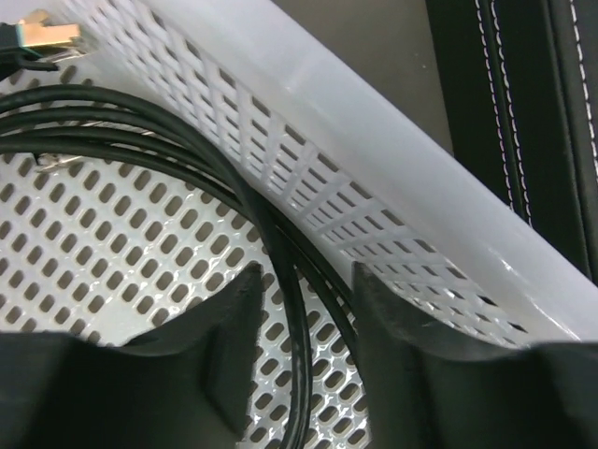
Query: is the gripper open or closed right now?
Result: Open, with a gap between the fingers
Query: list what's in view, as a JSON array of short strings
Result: ["white perforated plastic basket", "coiled black cable", "metal-ended connector", "black item with light stitching", "grey surface", "dark gripper fingers"]
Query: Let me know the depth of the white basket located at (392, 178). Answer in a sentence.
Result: The distance from the camera to the white basket located at (392, 178) is 7.4 cm.
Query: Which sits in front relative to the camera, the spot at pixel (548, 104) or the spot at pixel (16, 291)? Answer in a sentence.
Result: Checking the spot at pixel (548, 104) against the spot at pixel (16, 291), the one with less depth is the spot at pixel (548, 104).
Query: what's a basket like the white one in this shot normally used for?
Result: Holding and storing loose items
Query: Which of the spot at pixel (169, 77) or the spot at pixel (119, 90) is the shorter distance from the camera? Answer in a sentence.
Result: When the spot at pixel (169, 77) and the spot at pixel (119, 90) are compared by distance to the camera, the closer is the spot at pixel (169, 77).
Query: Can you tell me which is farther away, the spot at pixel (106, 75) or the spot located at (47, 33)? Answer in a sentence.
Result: Of the spot at pixel (106, 75) and the spot located at (47, 33), the one farther from the camera is the spot at pixel (106, 75).
